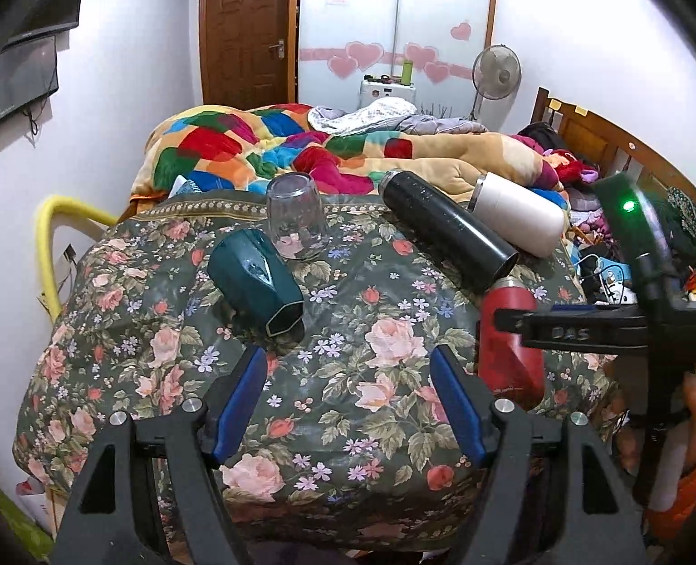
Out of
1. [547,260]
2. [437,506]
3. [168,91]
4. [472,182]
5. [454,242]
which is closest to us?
[437,506]

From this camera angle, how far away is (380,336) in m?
0.253

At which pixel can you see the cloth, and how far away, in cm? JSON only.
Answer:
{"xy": [371, 439], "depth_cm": 19.2}

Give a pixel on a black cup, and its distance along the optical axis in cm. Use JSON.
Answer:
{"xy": [444, 231], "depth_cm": 29.7}

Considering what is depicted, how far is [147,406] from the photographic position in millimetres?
232

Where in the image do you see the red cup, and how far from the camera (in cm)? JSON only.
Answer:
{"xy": [507, 344], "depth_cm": 18.9}

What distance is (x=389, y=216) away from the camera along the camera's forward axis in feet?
1.234

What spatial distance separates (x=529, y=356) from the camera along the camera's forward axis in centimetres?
17.5

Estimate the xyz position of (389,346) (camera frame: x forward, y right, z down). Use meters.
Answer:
(0.246, 0.038, 0.058)

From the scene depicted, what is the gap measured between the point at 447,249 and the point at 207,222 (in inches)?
17.27

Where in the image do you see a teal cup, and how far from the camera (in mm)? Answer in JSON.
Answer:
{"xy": [258, 280], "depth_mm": 223}

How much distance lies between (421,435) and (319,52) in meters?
2.188

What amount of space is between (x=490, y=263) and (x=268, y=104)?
2681 millimetres

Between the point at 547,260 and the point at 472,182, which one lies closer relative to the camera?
the point at 547,260

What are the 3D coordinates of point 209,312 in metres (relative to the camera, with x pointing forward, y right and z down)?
(0.265, -0.144, 0.031)

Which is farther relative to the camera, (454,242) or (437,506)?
(454,242)

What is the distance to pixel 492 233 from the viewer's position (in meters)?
0.276

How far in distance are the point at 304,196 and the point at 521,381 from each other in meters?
0.265

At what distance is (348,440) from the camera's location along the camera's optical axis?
0.191 m

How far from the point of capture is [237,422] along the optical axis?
7.8 cm

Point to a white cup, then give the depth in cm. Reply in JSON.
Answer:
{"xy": [517, 212], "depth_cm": 30.7}

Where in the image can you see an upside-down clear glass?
(296,221)

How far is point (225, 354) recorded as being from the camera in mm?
236
